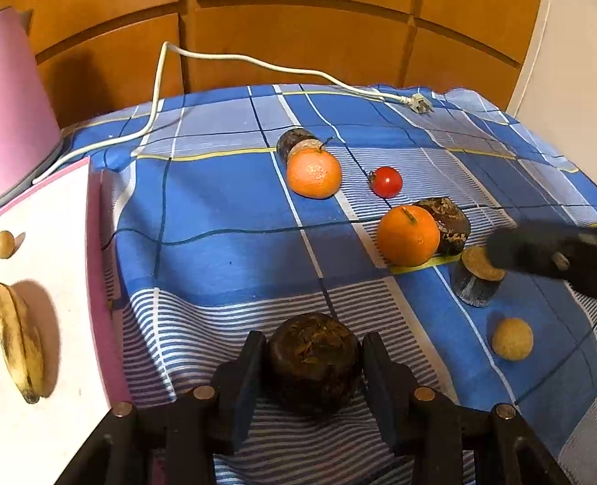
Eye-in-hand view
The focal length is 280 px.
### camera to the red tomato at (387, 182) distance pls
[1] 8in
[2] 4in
1

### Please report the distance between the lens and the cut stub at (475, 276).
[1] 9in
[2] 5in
2

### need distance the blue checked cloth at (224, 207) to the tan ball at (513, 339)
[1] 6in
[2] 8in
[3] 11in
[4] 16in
2

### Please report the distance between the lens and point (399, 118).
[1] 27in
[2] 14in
2

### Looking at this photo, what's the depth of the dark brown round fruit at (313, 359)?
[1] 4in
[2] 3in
1

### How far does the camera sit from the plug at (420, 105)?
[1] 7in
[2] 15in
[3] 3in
2

